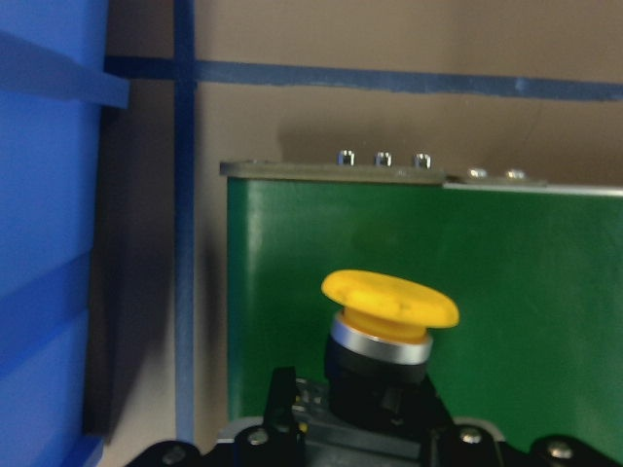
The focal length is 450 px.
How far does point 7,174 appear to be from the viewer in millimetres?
155

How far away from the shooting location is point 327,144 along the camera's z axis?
230mm

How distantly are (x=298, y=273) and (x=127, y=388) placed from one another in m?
0.150

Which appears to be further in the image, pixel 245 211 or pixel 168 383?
pixel 168 383

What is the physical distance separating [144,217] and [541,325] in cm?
19.2

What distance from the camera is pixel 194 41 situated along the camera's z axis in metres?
0.219

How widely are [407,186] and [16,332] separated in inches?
6.18

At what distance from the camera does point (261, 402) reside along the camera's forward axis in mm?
177

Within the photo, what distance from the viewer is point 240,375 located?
17.6 cm

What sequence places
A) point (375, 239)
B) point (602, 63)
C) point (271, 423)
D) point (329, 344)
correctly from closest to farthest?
1. point (271, 423)
2. point (329, 344)
3. point (375, 239)
4. point (602, 63)

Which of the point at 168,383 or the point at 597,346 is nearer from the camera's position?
the point at 597,346

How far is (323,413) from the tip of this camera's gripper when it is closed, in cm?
2.9

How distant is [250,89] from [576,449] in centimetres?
19.5

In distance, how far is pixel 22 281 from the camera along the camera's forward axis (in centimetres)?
17.3

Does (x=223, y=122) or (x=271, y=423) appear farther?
(x=223, y=122)

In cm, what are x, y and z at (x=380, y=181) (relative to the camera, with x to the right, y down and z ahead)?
(2.4, -1.9, 16.3)

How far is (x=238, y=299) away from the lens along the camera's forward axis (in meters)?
0.172

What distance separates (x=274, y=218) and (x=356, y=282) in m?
0.041

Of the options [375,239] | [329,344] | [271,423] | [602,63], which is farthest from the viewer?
[602,63]

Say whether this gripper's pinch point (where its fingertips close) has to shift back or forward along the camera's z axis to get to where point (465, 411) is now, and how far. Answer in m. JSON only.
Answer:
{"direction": "forward", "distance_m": 0.019}

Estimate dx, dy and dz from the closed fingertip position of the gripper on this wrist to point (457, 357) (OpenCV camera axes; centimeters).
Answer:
(4.3, -1.0, 1.5)

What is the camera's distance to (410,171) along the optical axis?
0.164 m

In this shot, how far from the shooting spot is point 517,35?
222mm

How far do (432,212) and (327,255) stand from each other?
4.2 centimetres

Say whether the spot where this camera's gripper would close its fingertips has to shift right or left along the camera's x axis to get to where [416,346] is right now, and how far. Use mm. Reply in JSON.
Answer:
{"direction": "right", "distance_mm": 19}

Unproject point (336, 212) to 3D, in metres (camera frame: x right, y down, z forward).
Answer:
(0.008, -0.008, 0.165)

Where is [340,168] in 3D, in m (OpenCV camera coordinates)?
(0.009, -0.024, 0.163)
